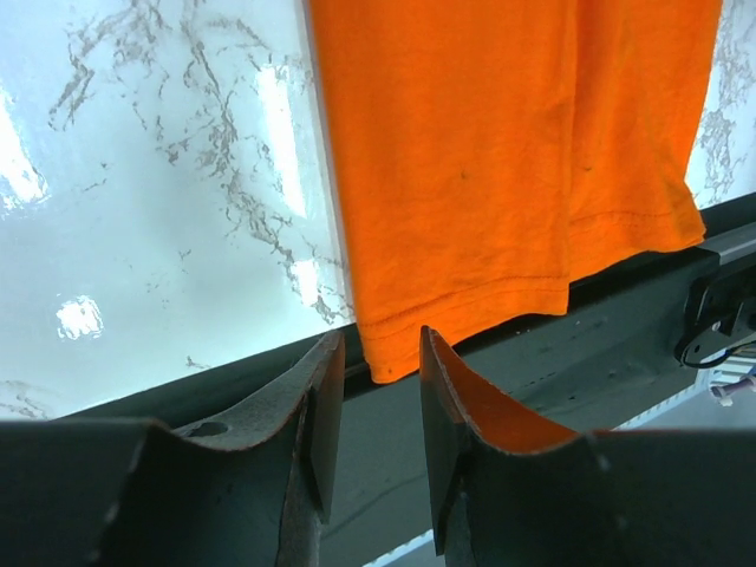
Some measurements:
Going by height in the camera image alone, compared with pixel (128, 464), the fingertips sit higher.
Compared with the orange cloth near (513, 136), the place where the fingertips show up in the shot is lower.
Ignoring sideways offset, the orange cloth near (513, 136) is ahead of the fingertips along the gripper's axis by 0.085m.
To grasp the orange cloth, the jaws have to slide right.
